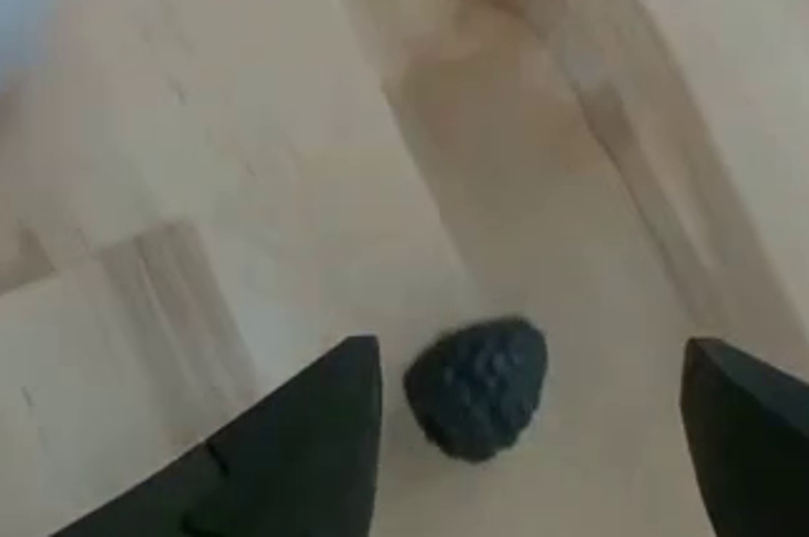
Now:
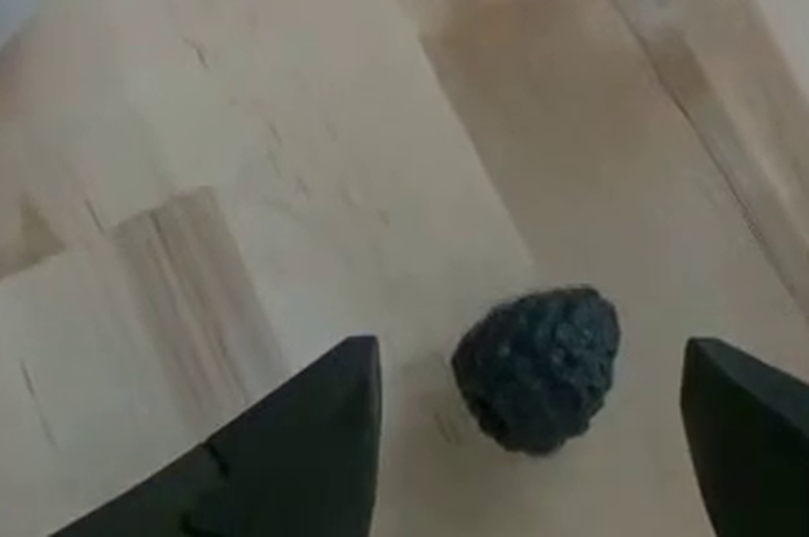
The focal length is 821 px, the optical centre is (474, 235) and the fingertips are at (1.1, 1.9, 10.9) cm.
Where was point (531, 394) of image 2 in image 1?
[471, 412]
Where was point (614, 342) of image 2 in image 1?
[542, 366]
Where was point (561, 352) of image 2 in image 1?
[495, 378]
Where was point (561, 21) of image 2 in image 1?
[507, 72]
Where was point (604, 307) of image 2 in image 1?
[534, 336]
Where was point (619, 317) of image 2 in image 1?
[547, 343]
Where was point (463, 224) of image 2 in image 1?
[415, 257]
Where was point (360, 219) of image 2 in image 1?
[325, 250]
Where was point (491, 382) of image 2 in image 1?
[437, 401]
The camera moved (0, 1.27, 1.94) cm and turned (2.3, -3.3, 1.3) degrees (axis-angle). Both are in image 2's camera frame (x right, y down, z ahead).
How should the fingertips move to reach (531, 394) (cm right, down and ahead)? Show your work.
In image 1: (471, 412)
Lens distortion: small
With the camera's turn undone = (471, 412) rotated by (-2.3, 3.3, -1.3) degrees = (523, 447)
Disparity in y = 447 - 394 = 53 px
Pixels from centre = 447 - 235 = 212 px
Depth = (focal length * move down - pixels from centre * move ahead) / disparity = (821 * 1.27 - 212 * 1.94) / 53 = (1042.67 - 411.28) / 53 = 631.39 / 53 = 11.9 cm
Right of the camera = (x - centre x) * depth / focal length = (531 - 474) * 11.9 / 821 = 0.8 cm
Down from the camera = (y - centre y) * depth / focal length = (394 - 235) * 11.9 / 821 = 2.3 cm
From the fingertips = (right, down, depth) - fingertips = (0.8, 2.3, 11.9) - (1.1, 1.9, 10.9) = (-0.3, 0.4, 1.0) cm
If I closed now, would that point be between the fingertips? maybe
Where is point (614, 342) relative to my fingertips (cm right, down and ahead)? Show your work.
In image 1: (542, 366)
Lens distortion: small
With the camera's turn undone = (542, 366) rotated by (-2.3, 3.3, -1.3) degrees = (594, 399)
Disparity in y = 399 - 342 = 57 px
Pixels from centre = 399 - 235 = 164 px
Depth = (focal length * move down - pixels from centre * move ahead) / disparity = (821 * 1.27 - 164 * 1.94) / 57 = (1042.67 - 318.16) / 57 = 724.51 / 57 = 12.7 cm
Right of the camera = (x - centre x) * depth / focal length = (614 - 474) * 12.7 / 821 = 2.2 cm
Down from the camera = (y - centre y) * depth / focal length = (342 - 235) * 12.7 / 821 = 1.7 cm
From the fingertips = (right, down, depth) - fingertips = (2.2, 1.7, 12.7) - (1.1, 1.9, 10.9) = (1.1, -0.2, 1.8) cm
If I closed now, would that point be between the fingertips? no
